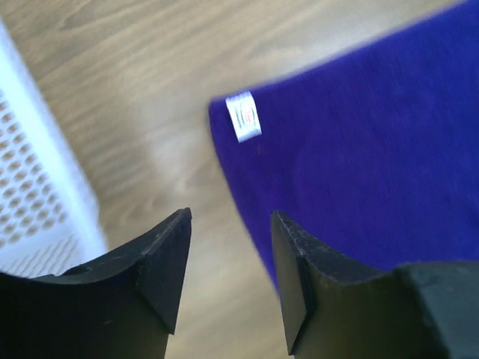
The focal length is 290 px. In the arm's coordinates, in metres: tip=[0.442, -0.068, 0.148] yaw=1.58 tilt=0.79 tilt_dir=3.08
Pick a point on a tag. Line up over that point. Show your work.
Tag: pixel (243, 116)
Where the gripper would land: (226, 187)
Error right in the picture ≈ 0.018 m
Error up in the picture ≈ 0.065 m
Picture right, in the arm's axes = (cos(yaw), sin(yaw)) = (cos(1.58), sin(1.58)) = (-0.009, 1.000)
Picture up, in the arm's axes = (-sin(yaw), cos(yaw)) = (-1.000, -0.009)
Move = error right × picture right + error up × picture up = 0.018 × (-0.009, 1.000) + 0.065 × (-1.000, -0.009) = (-0.065, 0.017) m
Goal = tip + move = (0.442, -0.068) + (-0.065, 0.017) = (0.377, -0.051) m
Length of the move = √((-0.065)² + 0.017²) = 0.067 m
Lined up to begin with (within 0.02 m)? 0.067 ≥ 0.02, so no
